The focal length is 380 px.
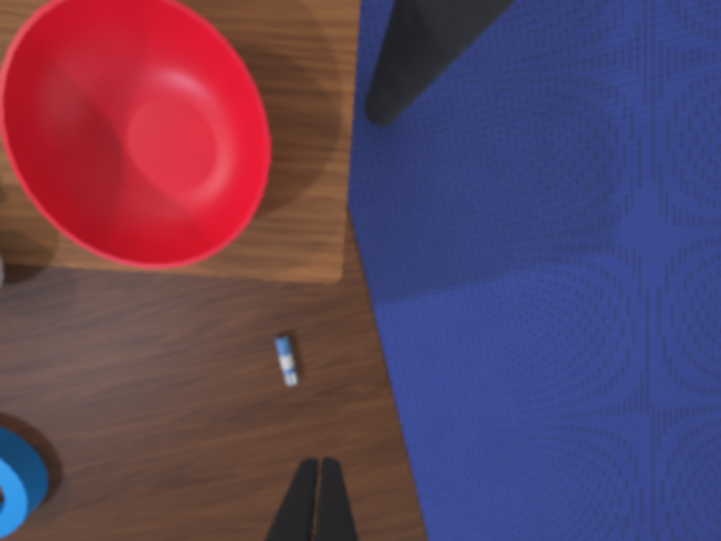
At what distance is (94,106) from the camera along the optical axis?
0.25 meters

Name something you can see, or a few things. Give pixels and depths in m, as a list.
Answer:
- battery (285, 360): 0.308 m
- bowl (132, 127): 0.265 m

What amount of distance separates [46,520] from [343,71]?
1.617ft

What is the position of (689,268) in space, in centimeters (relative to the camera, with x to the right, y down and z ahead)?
(96.3, -0.1, 112.0)

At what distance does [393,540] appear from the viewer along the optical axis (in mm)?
377

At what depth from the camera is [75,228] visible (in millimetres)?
241

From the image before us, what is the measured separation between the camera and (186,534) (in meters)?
0.36

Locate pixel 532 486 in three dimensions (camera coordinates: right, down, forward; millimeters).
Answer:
(606, 770, 1306)

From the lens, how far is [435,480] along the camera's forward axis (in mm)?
1282

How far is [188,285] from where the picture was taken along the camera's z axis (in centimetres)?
30.0

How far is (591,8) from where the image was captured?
3.084 ft

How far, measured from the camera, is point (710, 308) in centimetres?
115.6
